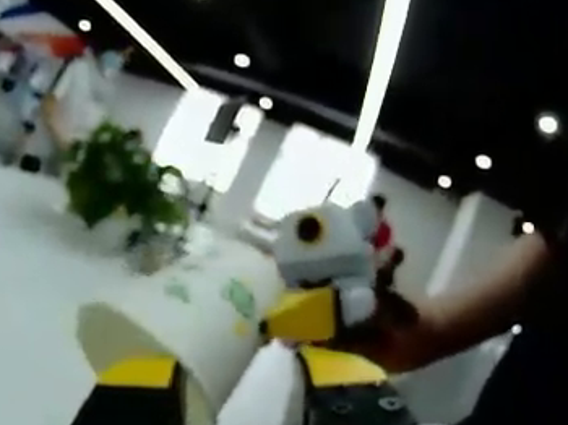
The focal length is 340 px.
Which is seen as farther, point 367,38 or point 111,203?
point 367,38

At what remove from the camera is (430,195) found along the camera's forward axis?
17.099ft

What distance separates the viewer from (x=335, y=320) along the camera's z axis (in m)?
0.180

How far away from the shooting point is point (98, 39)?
447.4cm

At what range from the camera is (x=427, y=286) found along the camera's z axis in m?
5.006

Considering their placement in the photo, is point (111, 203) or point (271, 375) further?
point (111, 203)

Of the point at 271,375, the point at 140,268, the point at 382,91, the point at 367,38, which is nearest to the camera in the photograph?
the point at 271,375

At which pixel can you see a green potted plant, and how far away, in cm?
(114, 182), 69.7 cm

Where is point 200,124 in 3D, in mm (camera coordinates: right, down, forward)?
(-1323, -1429, 5336)

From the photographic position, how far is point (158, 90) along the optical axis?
5394mm

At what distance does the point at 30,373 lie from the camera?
0.900 ft

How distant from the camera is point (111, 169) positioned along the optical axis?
2.275ft

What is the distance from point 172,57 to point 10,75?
2572 millimetres

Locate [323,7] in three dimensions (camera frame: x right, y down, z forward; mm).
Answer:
(436, -1913, 2841)

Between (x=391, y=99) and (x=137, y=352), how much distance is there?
437.7 centimetres

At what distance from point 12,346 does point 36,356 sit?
33 mm

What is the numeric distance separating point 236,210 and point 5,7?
4.735 meters

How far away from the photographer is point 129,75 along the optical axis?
5424mm
